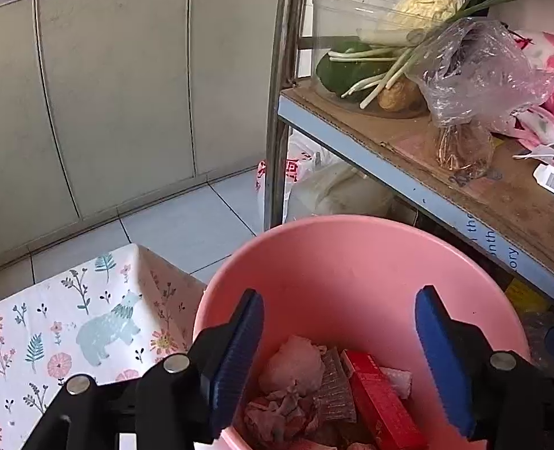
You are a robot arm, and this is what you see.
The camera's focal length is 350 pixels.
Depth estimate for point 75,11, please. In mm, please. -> 607 mm
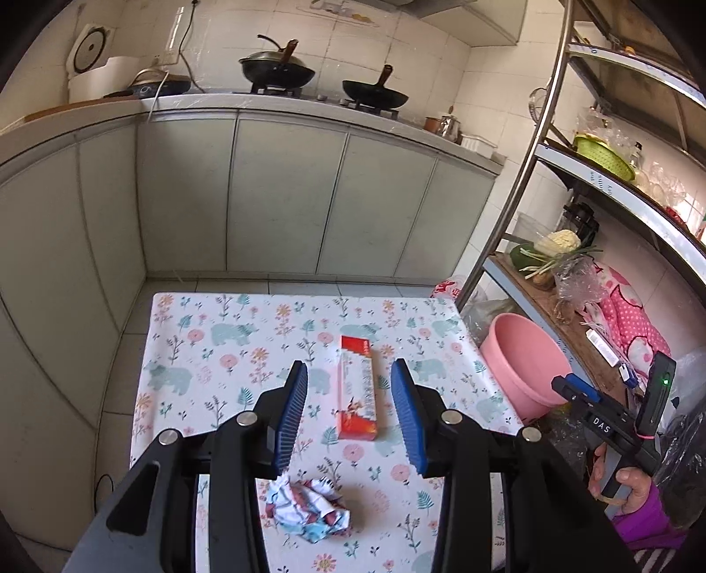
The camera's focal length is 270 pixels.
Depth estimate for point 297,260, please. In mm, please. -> 1148 mm
